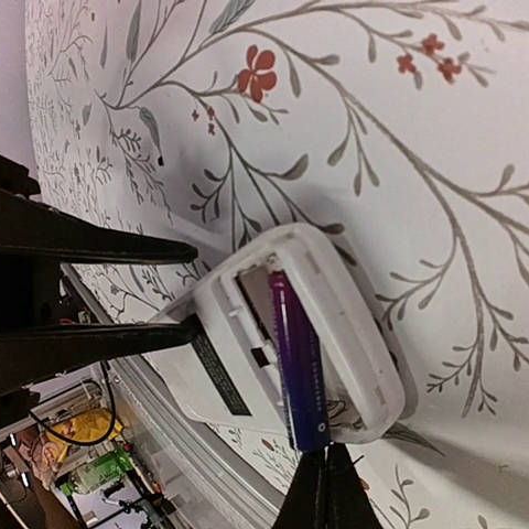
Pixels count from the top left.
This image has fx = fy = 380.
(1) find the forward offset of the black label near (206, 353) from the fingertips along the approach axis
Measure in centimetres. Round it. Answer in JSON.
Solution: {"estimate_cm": 3}
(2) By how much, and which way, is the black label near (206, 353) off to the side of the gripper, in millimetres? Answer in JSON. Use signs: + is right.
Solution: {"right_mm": -38}
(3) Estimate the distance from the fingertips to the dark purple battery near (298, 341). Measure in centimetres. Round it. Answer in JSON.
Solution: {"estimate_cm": 4}
